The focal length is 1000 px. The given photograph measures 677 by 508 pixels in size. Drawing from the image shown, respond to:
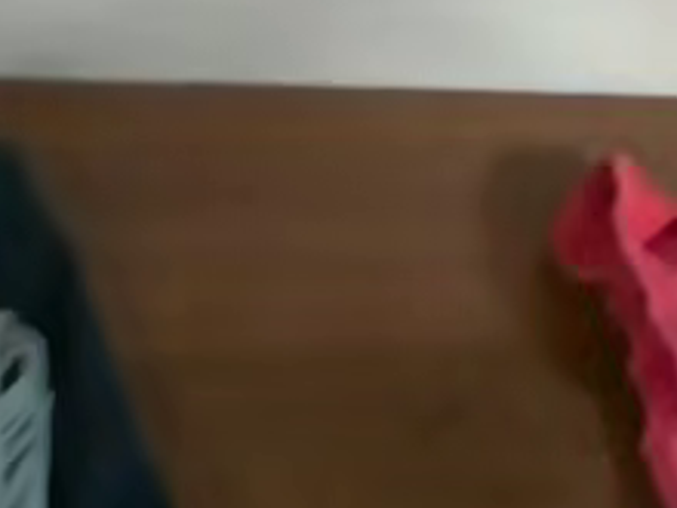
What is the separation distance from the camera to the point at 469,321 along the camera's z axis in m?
0.476

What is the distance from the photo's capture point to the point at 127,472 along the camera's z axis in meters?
0.375

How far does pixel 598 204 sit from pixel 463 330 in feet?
0.301

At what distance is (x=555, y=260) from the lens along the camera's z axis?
50.3cm

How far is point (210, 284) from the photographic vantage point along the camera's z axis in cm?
46.1

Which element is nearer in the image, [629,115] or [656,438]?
[656,438]

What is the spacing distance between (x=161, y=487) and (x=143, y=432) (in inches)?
1.68

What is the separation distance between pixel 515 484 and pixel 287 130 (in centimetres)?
20.7

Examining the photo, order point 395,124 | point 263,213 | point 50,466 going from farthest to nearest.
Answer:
point 395,124, point 263,213, point 50,466

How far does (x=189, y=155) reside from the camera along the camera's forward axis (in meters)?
0.492

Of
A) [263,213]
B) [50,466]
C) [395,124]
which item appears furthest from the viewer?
[395,124]

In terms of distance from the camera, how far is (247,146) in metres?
0.501

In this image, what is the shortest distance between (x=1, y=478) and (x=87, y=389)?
4.9 cm

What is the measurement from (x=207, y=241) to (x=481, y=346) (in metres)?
0.137

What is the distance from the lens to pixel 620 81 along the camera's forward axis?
56.1 centimetres

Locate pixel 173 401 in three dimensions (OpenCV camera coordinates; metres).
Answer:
(-0.069, 0.062, 0.430)

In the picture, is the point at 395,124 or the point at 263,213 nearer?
the point at 263,213

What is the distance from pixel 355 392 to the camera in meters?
0.447

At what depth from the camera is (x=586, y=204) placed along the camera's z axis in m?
0.495

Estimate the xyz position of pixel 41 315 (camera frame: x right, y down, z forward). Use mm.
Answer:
(-117, 24, 401)

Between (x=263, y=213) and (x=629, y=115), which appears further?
(x=629, y=115)

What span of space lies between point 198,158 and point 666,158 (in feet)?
0.850

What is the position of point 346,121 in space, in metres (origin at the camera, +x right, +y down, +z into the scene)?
(0.005, -0.069, 0.520)
